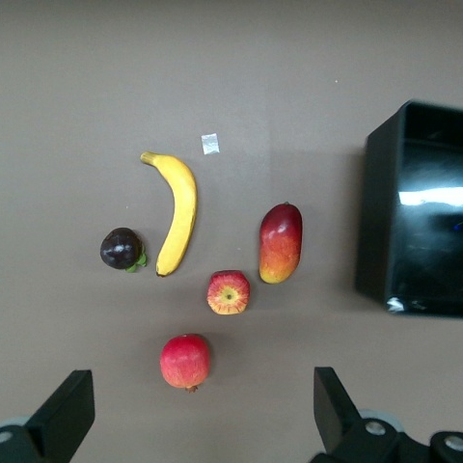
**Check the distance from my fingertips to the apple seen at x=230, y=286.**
14.9 in

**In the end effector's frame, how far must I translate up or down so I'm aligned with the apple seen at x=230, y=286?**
1.8 in down

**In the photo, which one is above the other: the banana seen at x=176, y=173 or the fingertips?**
the banana seen at x=176, y=173

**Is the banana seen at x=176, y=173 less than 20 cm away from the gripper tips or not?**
no

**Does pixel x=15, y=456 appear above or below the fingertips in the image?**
below

